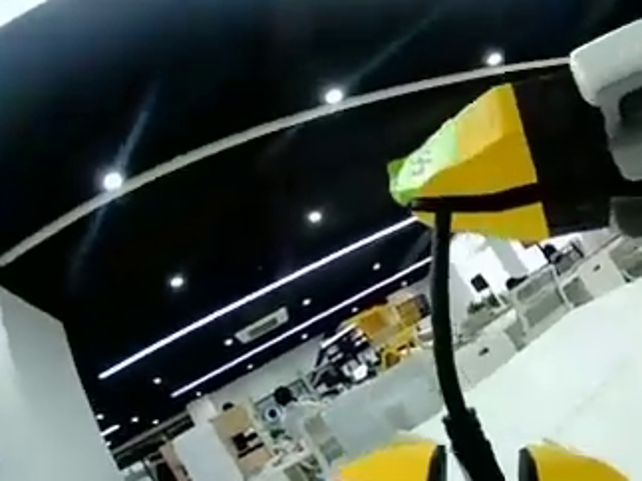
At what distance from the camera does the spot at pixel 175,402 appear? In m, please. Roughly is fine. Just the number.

6.2

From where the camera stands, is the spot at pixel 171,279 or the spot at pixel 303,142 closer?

spot at pixel 303,142

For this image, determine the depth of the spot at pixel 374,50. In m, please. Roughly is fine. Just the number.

3.0

